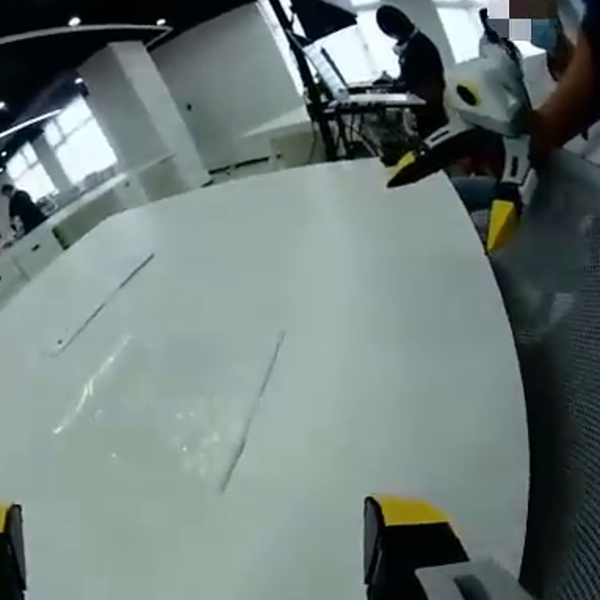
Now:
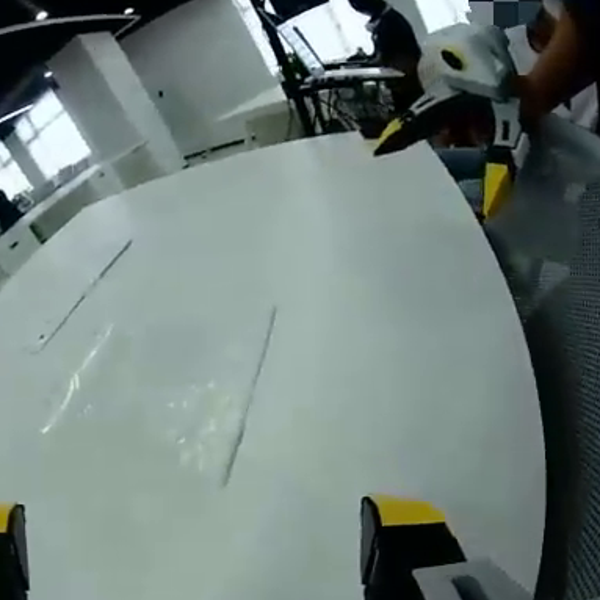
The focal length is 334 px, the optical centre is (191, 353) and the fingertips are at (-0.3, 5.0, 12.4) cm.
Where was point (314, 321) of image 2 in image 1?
[321, 342]
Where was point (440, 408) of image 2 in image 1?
[436, 425]
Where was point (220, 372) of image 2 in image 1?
[227, 386]
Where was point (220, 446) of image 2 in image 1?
[222, 455]
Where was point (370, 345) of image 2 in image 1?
[373, 366]
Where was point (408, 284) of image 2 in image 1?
[414, 311]
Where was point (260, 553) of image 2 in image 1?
[258, 559]
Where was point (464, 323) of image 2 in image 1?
[465, 350]
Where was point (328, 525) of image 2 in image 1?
[327, 535]
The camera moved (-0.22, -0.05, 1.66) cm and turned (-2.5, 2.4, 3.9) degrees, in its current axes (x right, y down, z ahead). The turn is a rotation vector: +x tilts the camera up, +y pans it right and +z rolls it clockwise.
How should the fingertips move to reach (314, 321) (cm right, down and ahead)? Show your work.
Match in image 1: (321, 342)
Lens distortion: too large to triangulate
Estimated depth ≈ 28.1 cm
Right of the camera ≈ 10.9 cm
Down from the camera ≈ -2.8 cm
Offset = (right, down, depth) - fingertips = (10.9, -2.8, 28.1) - (-0.3, 5.0, 12.4) = (11.2, -7.8, 15.7) cm
Would the fingertips close on that exact spot? no
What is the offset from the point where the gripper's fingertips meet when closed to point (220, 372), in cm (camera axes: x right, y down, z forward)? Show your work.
Match in image 1: (227, 386)
Lens distortion: small
With the camera's turn undone = (227, 386) rotated by (2.5, -2.4, -3.9) degrees = (214, 369)
Shift in x = 214 - 220 = -6 px, too small to triangulate
Estimated depth ≈ 29.1 cm
Right of the camera = (x - centre x) × depth / focal length = (220 - 191) × 29.1 / 334 = 2.5 cm
Down from the camera = (y - centre y) × depth / focal length = (372 - 353) × 29.1 / 334 = 1.7 cm
Offset = (right, down, depth) - fingertips = (2.5, 1.7, 29.1) - (-0.3, 5.0, 12.4) = (2.8, -3.3, 16.7) cm
Would the fingertips close on that exact spot? no
